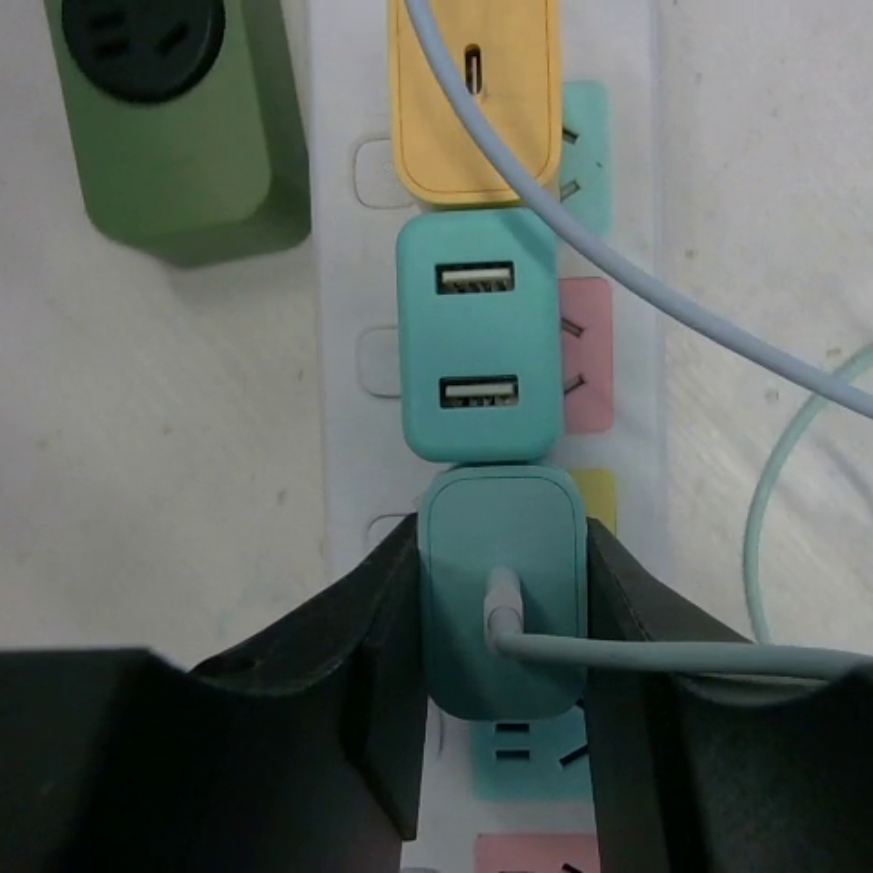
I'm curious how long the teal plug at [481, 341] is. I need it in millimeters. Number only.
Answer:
40
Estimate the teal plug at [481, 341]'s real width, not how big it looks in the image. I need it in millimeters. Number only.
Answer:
25
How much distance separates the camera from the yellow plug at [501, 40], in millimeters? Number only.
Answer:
111
